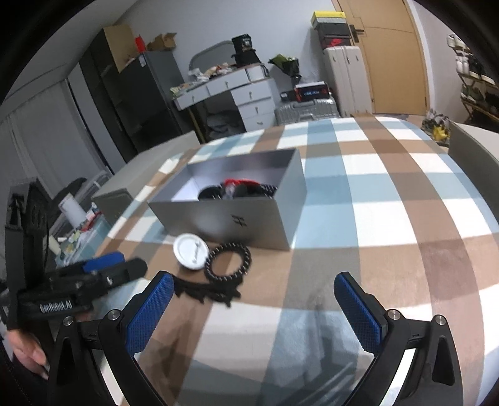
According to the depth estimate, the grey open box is eighteen centimetres from the camera.
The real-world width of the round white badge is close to four centimetres.
